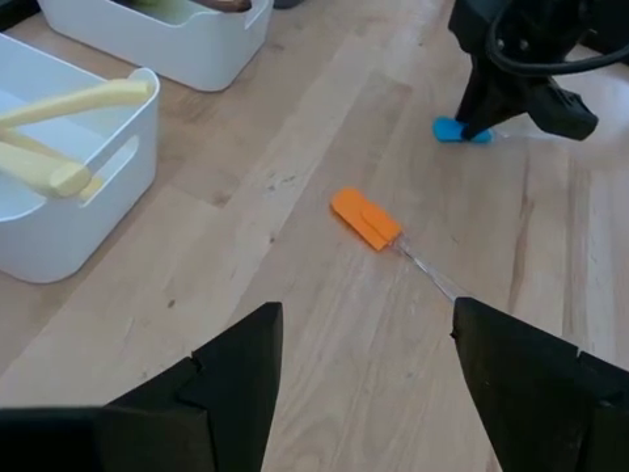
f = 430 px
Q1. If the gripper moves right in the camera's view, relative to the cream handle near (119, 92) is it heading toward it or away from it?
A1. away from it

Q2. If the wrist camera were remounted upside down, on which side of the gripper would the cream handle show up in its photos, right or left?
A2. right

